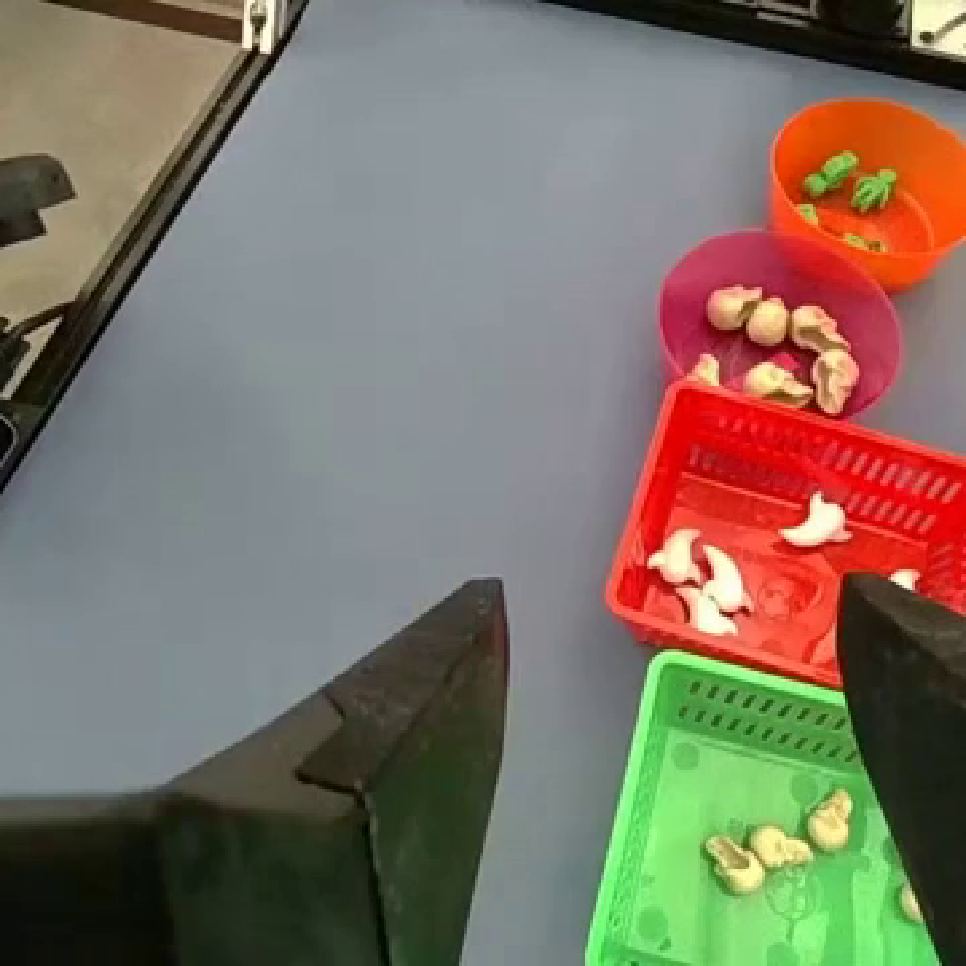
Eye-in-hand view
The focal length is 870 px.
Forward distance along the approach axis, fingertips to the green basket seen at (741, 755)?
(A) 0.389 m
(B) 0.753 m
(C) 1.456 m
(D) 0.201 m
D
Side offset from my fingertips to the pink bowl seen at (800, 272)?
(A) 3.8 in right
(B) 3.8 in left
A
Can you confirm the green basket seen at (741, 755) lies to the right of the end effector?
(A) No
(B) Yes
B
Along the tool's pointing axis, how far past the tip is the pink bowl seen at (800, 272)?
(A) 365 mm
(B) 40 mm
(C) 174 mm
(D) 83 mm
A
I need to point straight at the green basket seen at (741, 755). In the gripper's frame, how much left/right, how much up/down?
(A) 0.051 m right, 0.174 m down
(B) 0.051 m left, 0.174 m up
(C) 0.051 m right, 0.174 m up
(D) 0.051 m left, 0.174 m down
A
